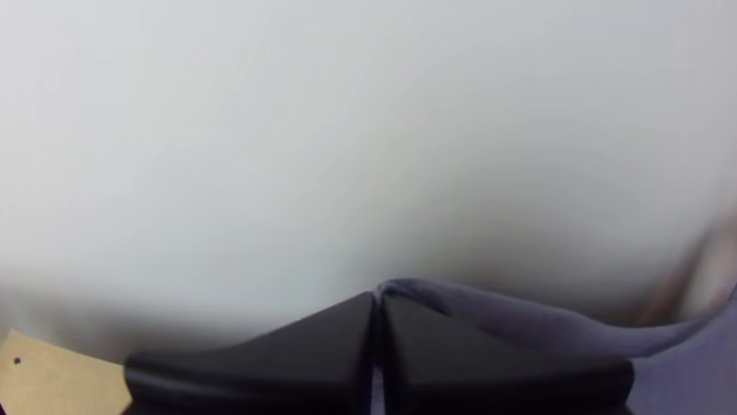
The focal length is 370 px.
The distance from the camera to the surface at (672,212) is 391 mm.
From the camera's viewpoint, the farther of the surface at (287,151) and the surface at (648,153) is the surface at (648,153).
The surface at (669,110) is at a depth of 309 mm.
In camera coordinates, the surface at (463,110) has a depth of 284 mm.
